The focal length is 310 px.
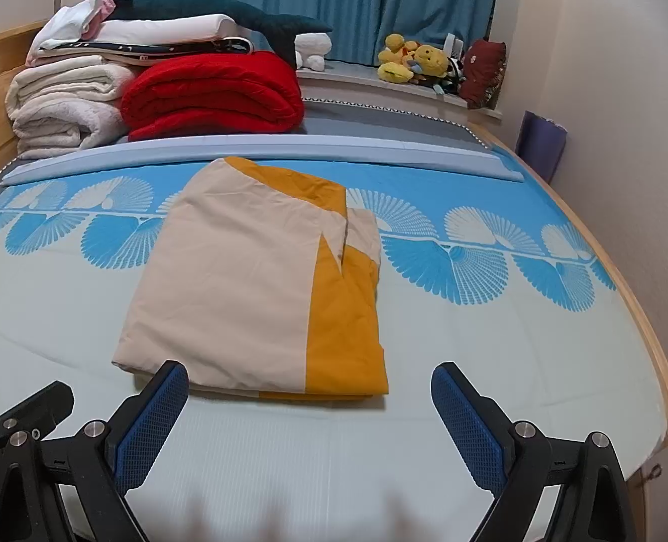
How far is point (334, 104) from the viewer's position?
3.983 ft

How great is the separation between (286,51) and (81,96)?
28.12 inches

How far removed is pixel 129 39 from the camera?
0.602m

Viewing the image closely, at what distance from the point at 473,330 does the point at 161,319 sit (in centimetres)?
39.1

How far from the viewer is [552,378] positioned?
14.00 inches

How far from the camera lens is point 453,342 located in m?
0.383

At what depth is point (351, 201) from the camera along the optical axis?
1.980ft

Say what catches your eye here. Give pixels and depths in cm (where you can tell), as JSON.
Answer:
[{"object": "bed sheet", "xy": [508, 362], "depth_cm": 37.1}, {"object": "orange-yellow band", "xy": [340, 328]}]

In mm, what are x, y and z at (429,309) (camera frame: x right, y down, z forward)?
(134, 54, 417)

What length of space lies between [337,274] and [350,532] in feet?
0.833

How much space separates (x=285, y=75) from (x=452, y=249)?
683 millimetres

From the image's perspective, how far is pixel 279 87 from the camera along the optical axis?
27.34 inches

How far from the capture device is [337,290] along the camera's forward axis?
28.7cm

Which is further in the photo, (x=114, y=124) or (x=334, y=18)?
(x=334, y=18)

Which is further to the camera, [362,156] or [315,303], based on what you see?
[362,156]

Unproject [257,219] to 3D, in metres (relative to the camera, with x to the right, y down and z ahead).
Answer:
(-0.087, -0.060, 0.342)

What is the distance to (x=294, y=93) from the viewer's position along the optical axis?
2.395 feet

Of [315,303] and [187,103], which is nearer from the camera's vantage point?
[315,303]
